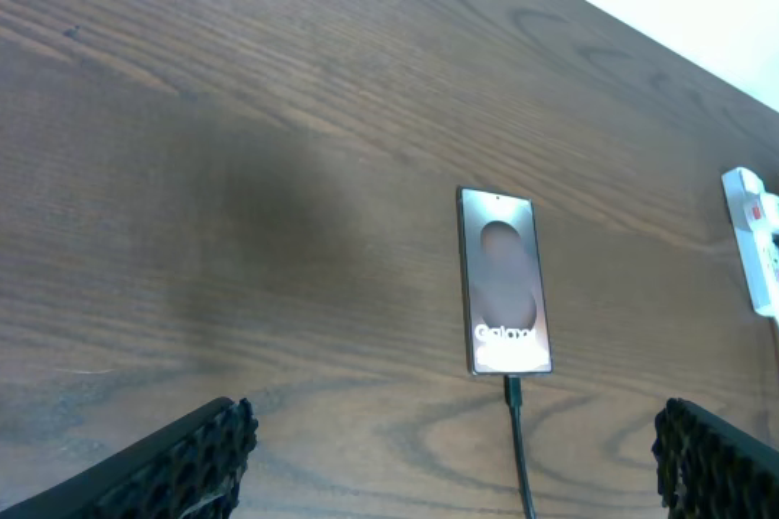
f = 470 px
Q: I need the distance from the fingertips to the phone at (498, 240).
A: About 32.3 cm.
